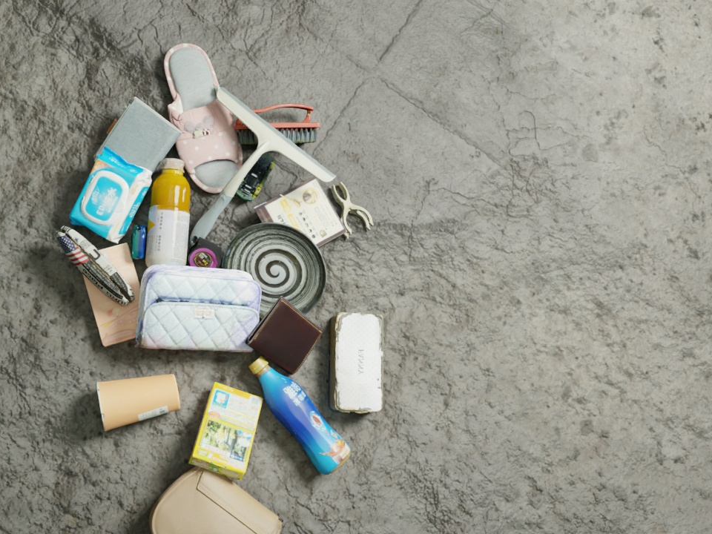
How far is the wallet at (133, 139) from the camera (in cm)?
115.5
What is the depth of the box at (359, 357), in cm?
115.5
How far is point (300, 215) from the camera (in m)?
1.153
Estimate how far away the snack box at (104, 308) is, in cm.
112.9
